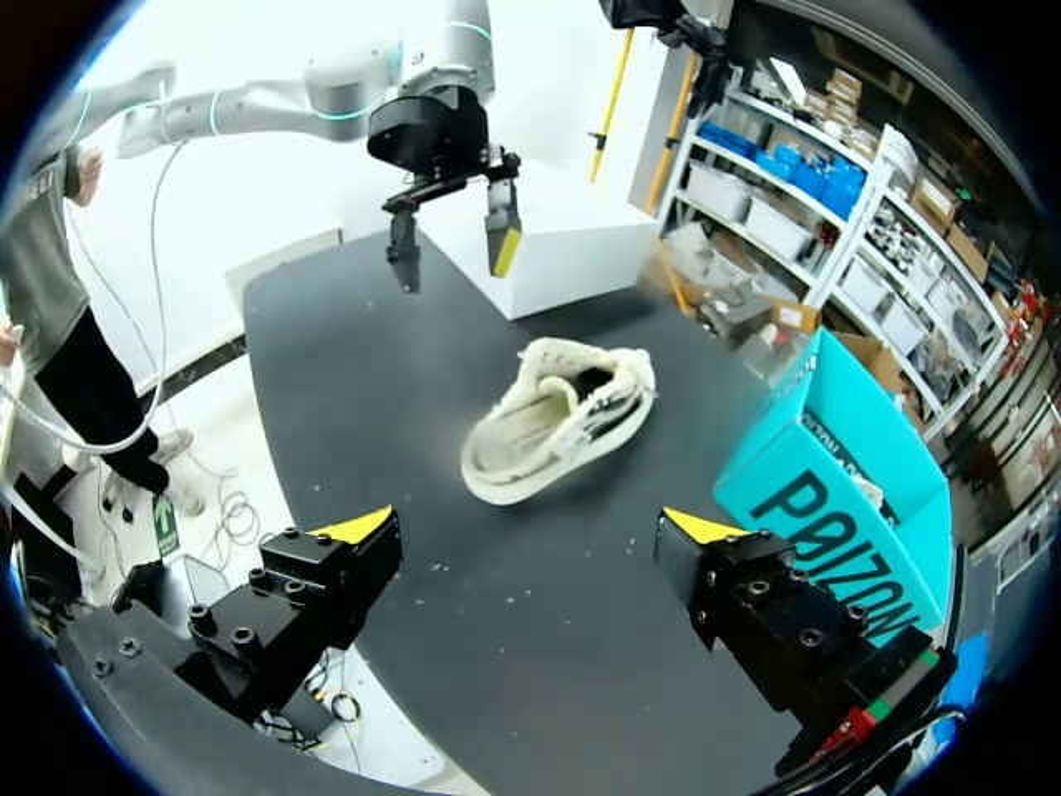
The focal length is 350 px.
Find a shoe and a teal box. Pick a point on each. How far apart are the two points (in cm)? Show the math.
Shoe: pixel (572, 405), depth ≈ 32.2 cm
Teal box: pixel (831, 427), depth ≈ 42.3 cm
Gap in the image plane ≈ 46.4 cm
Depth gap = 42.3 - 32.2 = 10.1 cm
Distance = √(gap in the image plane² + depth gap²) = √(46.4² + 10.1²) = 47.5 cm
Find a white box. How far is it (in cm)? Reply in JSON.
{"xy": [771, 228], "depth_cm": 151.3}
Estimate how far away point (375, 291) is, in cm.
51.4
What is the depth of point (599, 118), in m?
1.534
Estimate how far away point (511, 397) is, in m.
0.337
